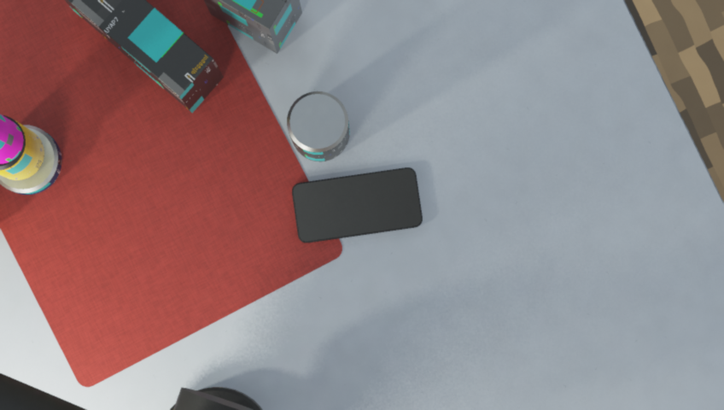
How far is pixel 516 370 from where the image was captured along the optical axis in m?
2.109

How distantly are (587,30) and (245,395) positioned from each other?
0.628 meters

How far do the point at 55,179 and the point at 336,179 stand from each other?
1.158 ft

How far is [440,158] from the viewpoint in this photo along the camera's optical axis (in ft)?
6.995

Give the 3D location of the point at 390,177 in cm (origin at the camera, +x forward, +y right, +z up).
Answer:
(212.1, 3.6, 3.5)

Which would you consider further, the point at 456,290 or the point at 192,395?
the point at 456,290

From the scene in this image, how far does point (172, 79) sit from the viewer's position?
2000mm

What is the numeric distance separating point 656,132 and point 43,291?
2.604 ft

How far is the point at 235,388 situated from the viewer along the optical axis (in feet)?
6.922

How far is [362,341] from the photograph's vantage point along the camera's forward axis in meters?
2.114

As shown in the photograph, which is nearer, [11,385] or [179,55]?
[11,385]

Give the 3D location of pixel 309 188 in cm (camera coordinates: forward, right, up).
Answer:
(212.1, -6.6, 2.1)

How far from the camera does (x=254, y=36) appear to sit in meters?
2.106

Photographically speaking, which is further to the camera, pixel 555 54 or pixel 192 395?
pixel 555 54

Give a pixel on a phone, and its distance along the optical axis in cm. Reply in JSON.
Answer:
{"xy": [357, 205], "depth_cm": 211.9}

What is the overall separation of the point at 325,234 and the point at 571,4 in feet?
1.400

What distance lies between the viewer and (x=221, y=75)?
2121 millimetres

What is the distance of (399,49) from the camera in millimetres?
2144
